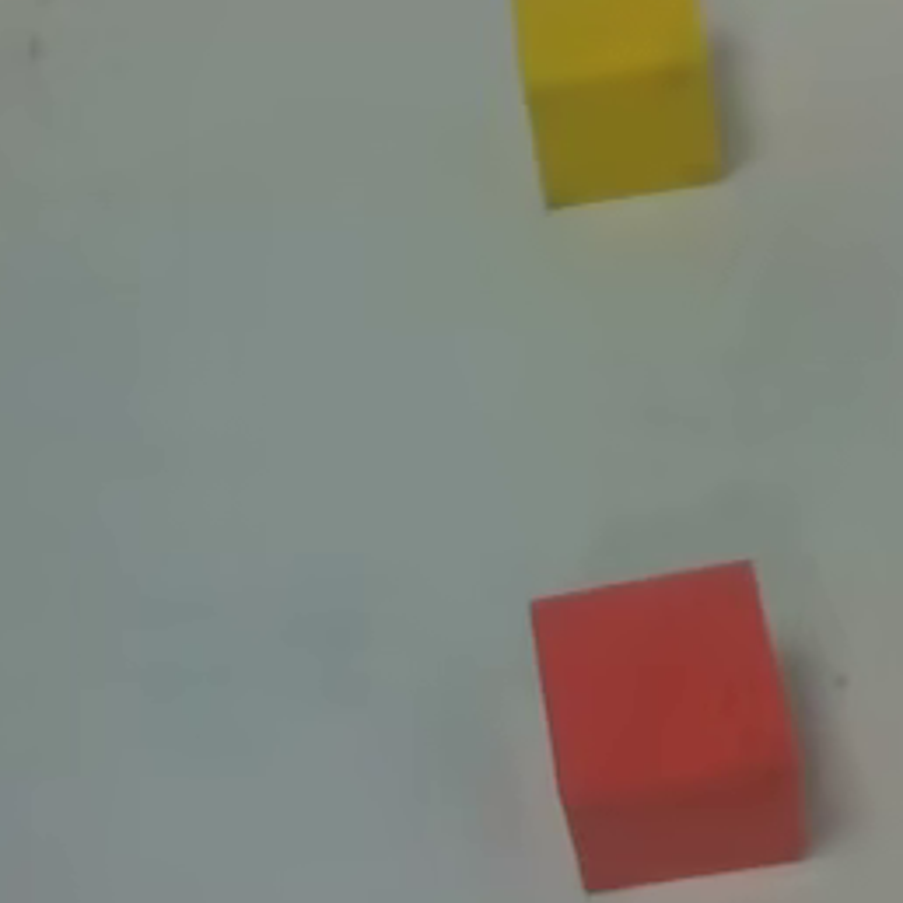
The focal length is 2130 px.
If this image loads line by line from the top down, which of the red block at pixel (x=663, y=687) or the yellow cube at pixel (x=617, y=57) appears on screen first?
the yellow cube
Once the picture is rotated 180 degrees, which would have the smaller top-origin y pixel value, the red block at pixel (x=663, y=687) or the yellow cube at pixel (x=617, y=57)?
the red block
